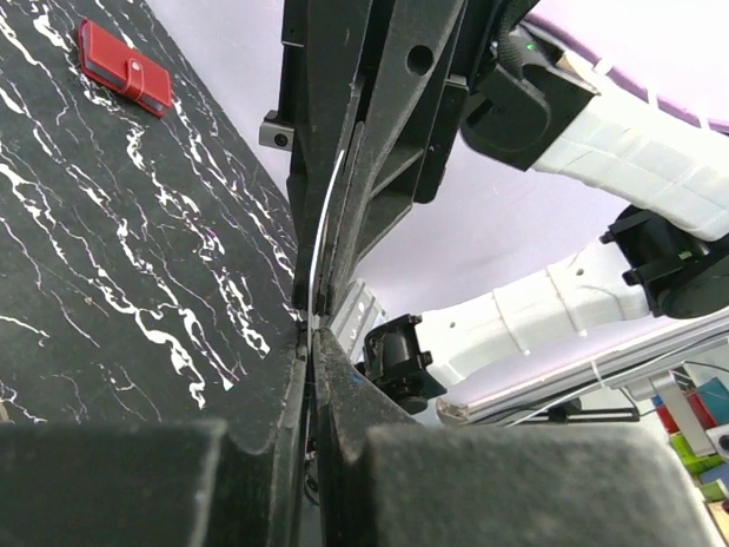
viewer distance to the point at (153, 48) = 642 millimeters
viewer distance to the point at (670, 43) = 624 millimeters
viewer distance to the point at (478, 175) = 724 millimeters
viewer distance to the point at (21, 193) = 370 millimeters
viewer distance to the point at (39, 72) = 447 millimeters
viewer distance to the point at (5, 116) = 390 millimeters
distance the point at (39, 72) to the point at (5, 116) = 82 millimeters
distance from camera to the point at (151, 356) = 404 millimeters
